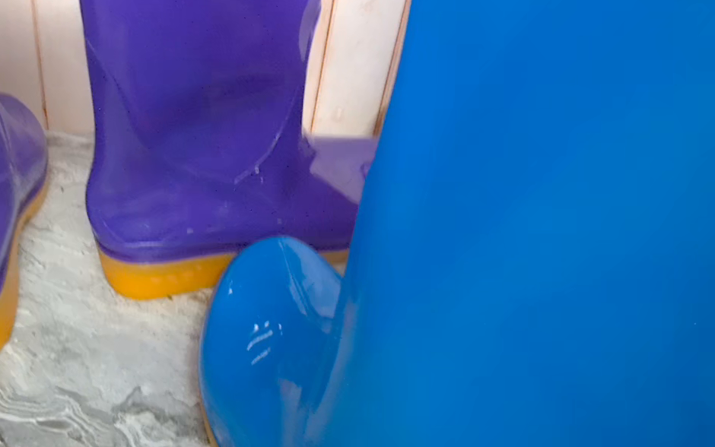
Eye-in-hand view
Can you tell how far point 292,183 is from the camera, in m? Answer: Approx. 0.304 m.
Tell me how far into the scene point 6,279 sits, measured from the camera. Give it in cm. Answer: Approx. 22.0 cm.
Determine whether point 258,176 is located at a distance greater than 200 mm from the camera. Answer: Yes.
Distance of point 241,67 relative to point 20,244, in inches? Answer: Approx. 7.3 in.
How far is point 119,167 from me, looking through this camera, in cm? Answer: Approx. 23.1 cm.
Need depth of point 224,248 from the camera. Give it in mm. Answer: Approx. 279 mm.
